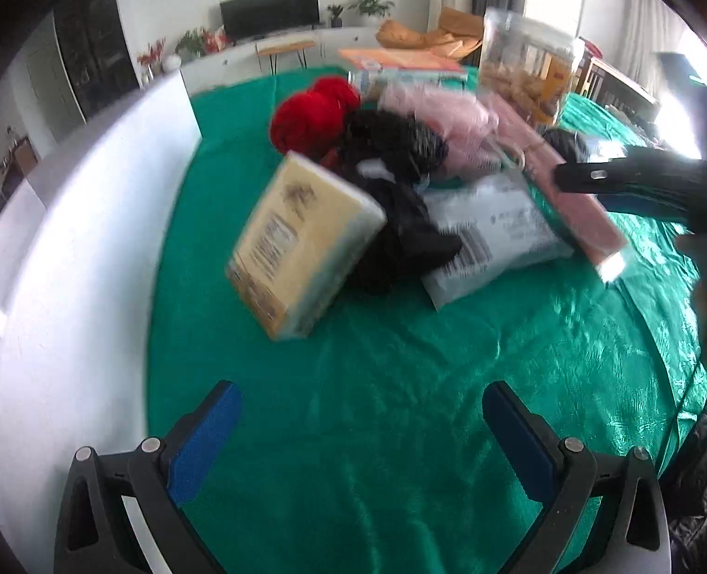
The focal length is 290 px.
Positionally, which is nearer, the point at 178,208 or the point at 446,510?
the point at 446,510

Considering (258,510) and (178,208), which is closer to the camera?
(258,510)

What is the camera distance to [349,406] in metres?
0.119

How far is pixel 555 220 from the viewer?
0.175m

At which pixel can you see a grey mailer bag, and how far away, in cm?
(491, 234), 15.0 cm

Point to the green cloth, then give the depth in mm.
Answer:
[403,377], 124 mm

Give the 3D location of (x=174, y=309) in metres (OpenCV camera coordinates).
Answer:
(-0.114, 0.013, 0.155)

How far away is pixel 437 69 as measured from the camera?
1.224ft

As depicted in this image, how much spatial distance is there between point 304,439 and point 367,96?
362mm

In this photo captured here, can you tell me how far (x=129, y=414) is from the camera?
111mm

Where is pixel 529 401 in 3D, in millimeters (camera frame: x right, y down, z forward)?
(87, 56, 113)

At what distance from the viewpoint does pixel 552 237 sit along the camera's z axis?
15.3cm

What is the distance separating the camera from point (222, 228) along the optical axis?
187 mm

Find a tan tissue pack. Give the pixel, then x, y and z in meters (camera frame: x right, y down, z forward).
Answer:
[306, 247], at (-0.019, -0.016, 0.116)

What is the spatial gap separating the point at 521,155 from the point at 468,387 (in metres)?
0.169

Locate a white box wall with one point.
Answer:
[79, 261]

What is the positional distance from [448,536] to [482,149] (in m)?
0.241

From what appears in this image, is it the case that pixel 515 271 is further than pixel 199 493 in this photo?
Yes

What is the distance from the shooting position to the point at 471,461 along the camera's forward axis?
101 mm

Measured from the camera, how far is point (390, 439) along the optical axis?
0.110 m

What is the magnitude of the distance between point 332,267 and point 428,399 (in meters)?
0.073
